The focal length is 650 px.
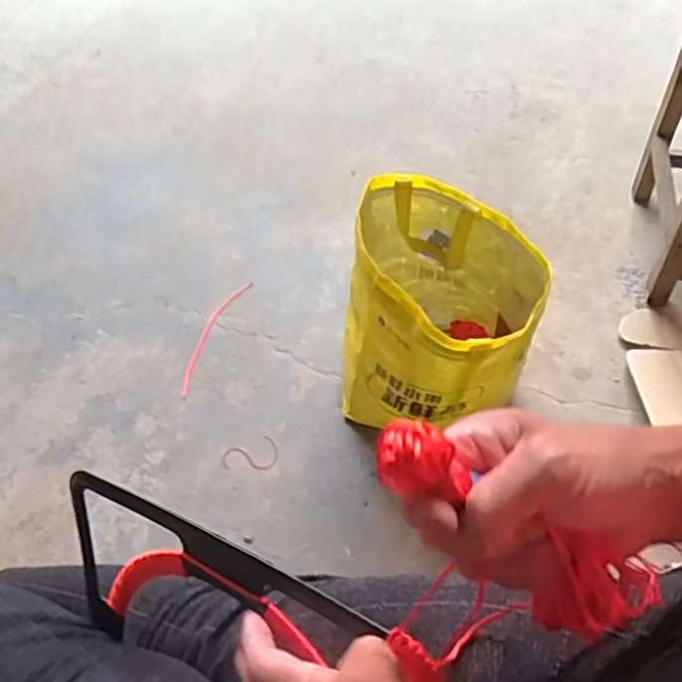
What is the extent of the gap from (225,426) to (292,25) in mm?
1083

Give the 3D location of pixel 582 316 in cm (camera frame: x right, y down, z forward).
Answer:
(36.8, -3.7, 98.8)

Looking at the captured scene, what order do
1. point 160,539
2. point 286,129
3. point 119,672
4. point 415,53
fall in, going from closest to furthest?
point 119,672 < point 160,539 < point 286,129 < point 415,53

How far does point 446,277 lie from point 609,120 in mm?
595

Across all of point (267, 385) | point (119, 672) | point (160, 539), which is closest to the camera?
point (119, 672)

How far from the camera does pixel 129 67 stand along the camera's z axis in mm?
1519

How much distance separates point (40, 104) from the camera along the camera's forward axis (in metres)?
1.389

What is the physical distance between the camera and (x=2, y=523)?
2.745 ft

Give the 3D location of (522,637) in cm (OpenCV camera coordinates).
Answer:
(10.5, 17.1, 37.4)

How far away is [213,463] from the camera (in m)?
0.877

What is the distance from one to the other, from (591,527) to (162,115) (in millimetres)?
1302

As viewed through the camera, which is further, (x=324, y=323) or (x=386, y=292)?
(x=324, y=323)

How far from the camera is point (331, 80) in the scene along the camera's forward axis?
147.3 cm

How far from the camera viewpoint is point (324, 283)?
1.041 metres

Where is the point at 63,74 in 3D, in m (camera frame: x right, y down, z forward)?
(-0.669, -0.643, 1.559)

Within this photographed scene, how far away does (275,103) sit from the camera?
1.399 m

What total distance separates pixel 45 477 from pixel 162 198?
0.562m

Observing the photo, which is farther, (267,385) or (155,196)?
(155,196)

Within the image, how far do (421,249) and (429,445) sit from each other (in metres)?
0.641

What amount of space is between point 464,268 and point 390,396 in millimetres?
220

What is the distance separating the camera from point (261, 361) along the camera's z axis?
96.9cm

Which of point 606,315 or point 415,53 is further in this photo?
point 415,53

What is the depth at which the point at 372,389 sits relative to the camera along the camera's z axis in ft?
2.682
